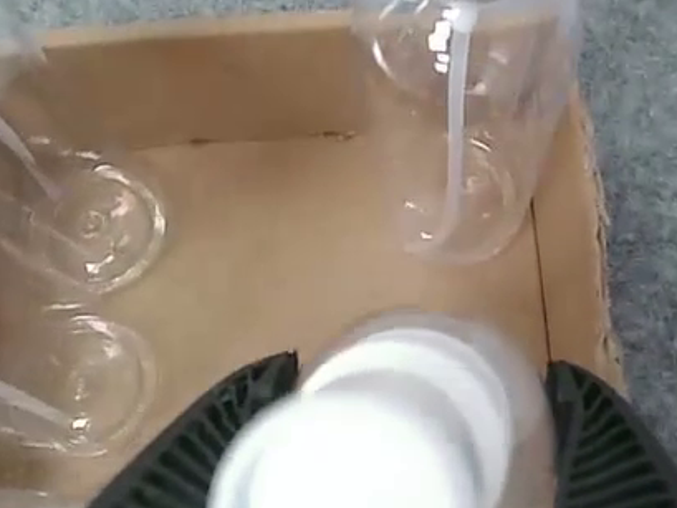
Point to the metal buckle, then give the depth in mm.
no metal buckle visible
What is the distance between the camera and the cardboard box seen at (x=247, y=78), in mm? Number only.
220
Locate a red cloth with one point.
no red cloth in this image
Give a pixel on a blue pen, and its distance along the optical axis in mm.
not visible
